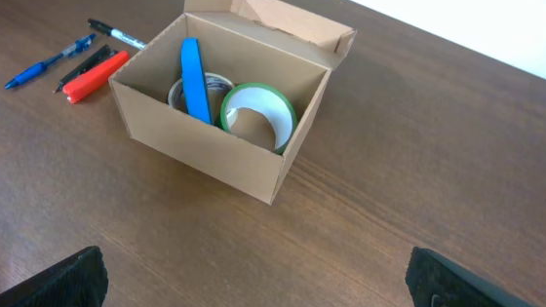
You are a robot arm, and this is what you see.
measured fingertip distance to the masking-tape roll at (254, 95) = 11.7 inches.
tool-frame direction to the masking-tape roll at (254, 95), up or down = Down.
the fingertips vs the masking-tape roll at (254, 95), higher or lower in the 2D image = Lower.
